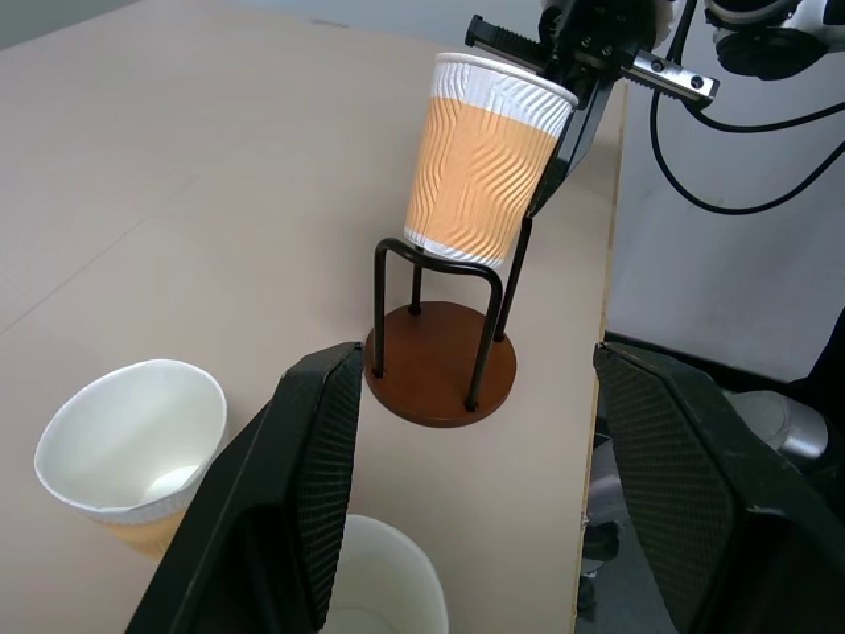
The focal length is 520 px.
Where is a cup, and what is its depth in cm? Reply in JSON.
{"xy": [127, 449], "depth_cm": 25.5}
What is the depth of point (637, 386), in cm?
8.6
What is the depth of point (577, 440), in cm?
33.4
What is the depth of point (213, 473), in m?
0.065
